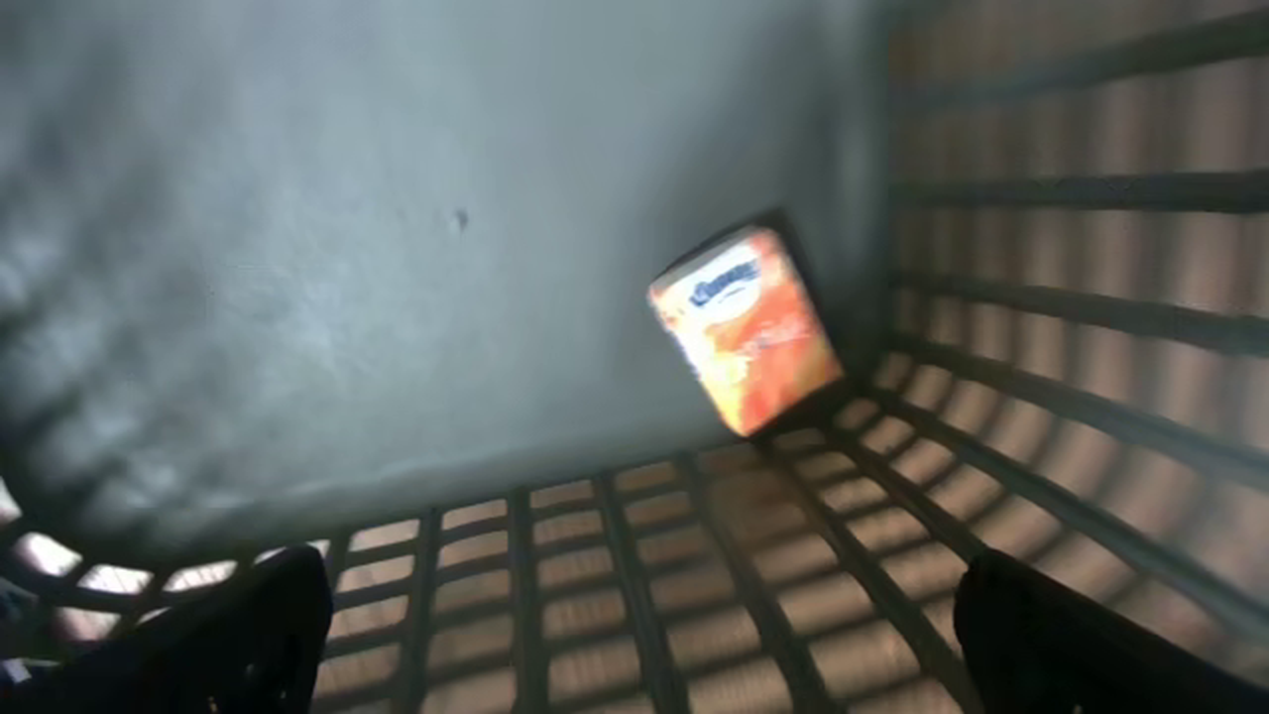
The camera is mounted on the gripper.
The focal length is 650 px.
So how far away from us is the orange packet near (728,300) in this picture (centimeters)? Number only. 26.2
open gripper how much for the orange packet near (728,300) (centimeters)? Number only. 5.5
